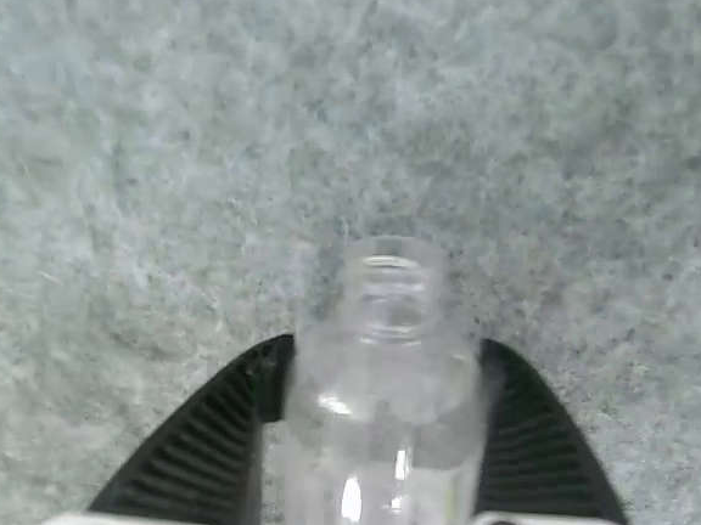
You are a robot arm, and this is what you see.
Can you tell how far the surface at (648,142) is from the camera? Use cm.
11.0 centimetres, roughly.
Judging from the image, how far is the surface at (393,20) from the surface at (544,322)? Use cm.
Approximately 7.5 centimetres.
which one closer to camera, the surface at (224,333) or the surface at (393,20)?
The surface at (393,20), it seems.
what is distance of the surface at (688,294) to the camera
Use cm.
I'd estimate 12.2 centimetres.
Depth estimate for the surface at (77,310), please. Use cm.
I'd estimate 13.5 centimetres.
How much is the distance from the surface at (224,333) to the surface at (688,294)? Use cm.
The distance is about 10.9 centimetres.
